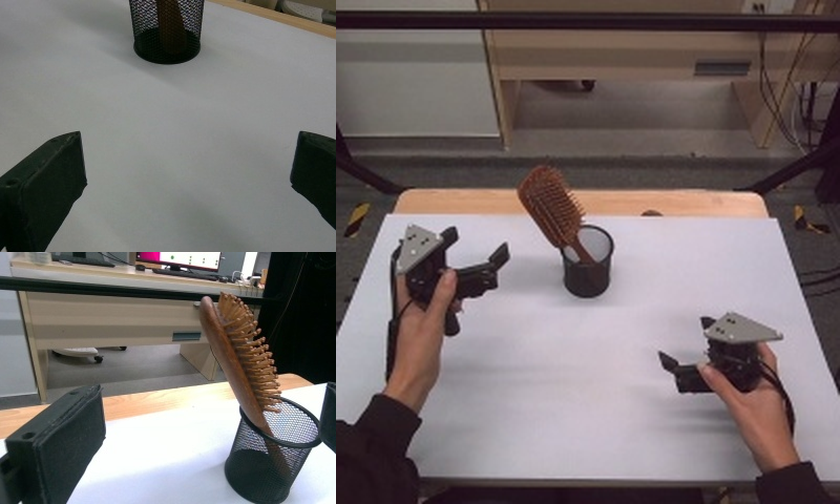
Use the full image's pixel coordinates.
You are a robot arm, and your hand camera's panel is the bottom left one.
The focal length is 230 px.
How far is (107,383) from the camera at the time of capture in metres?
1.631

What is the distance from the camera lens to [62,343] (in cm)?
130.4

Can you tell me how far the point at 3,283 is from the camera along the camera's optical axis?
81.9 cm

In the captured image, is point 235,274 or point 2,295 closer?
point 2,295

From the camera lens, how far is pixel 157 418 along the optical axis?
375mm

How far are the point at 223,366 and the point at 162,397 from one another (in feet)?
0.933

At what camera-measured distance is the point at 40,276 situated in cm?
106.7

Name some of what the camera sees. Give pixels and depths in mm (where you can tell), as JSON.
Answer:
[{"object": "brown wooden paddle hairbrush", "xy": [237, 351], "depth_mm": 177}, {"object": "black wire-mesh cup", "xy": [272, 453]}]

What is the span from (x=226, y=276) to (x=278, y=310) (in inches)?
21.38

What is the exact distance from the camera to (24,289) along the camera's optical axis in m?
0.850

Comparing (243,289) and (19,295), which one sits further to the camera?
(243,289)

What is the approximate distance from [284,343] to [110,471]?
4.625 ft

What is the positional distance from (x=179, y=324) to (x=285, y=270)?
697 millimetres

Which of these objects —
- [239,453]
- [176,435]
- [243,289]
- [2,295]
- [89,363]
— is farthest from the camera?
[89,363]

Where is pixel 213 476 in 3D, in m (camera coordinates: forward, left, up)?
(0.282, -0.058, -0.124)

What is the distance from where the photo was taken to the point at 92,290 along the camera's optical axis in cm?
92.3

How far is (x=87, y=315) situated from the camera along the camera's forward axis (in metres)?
1.266

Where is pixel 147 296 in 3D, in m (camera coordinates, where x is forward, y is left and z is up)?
(1.011, 0.087, 0.357)
